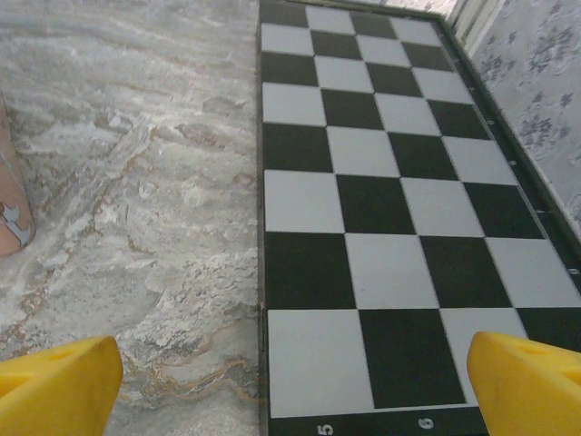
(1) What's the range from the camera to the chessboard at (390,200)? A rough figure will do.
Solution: Approximately 20 cm.
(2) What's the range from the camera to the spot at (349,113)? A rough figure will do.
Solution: Approximately 24 cm.
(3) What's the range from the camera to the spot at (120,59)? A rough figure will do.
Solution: Approximately 30 cm.
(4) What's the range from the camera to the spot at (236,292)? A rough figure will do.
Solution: Approximately 20 cm.
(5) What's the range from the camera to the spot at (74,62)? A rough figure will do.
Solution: Approximately 28 cm.
